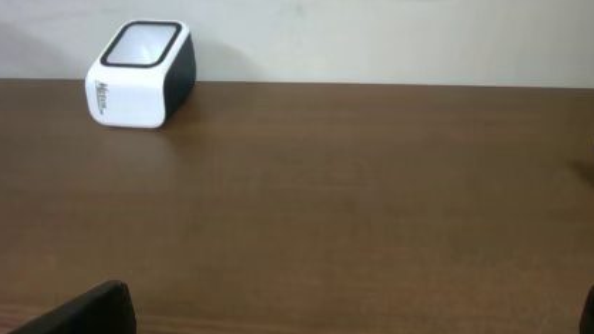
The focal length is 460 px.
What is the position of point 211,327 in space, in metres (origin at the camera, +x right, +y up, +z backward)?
(-0.053, -0.102, -0.309)

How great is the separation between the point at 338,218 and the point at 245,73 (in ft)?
1.08

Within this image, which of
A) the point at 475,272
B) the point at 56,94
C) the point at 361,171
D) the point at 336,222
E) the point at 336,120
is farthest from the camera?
the point at 56,94

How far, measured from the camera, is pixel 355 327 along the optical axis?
0.974 ft

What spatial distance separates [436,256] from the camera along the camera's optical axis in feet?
1.12

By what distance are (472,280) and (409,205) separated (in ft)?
0.31

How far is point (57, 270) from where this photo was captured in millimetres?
364

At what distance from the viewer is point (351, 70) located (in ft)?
2.05

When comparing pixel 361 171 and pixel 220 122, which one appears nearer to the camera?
pixel 361 171

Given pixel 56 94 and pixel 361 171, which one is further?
pixel 56 94

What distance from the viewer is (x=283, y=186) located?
43.3cm

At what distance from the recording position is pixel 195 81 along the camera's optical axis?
63.5 cm

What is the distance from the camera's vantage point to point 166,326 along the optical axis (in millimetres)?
312

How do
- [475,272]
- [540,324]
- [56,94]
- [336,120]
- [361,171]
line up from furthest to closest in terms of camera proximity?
1. [56,94]
2. [336,120]
3. [361,171]
4. [475,272]
5. [540,324]

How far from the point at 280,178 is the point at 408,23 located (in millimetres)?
286

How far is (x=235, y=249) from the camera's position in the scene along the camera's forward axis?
368mm

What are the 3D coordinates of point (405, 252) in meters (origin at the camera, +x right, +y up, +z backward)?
(0.083, -0.065, -0.348)

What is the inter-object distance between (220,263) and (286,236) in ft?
0.17

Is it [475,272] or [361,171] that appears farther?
[361,171]

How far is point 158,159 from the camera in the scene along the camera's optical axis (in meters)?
0.49

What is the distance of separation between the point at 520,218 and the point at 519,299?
0.09 m

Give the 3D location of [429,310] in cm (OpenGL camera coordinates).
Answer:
(8.8, -9.5, -30.1)

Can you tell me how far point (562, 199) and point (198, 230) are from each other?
1.031ft
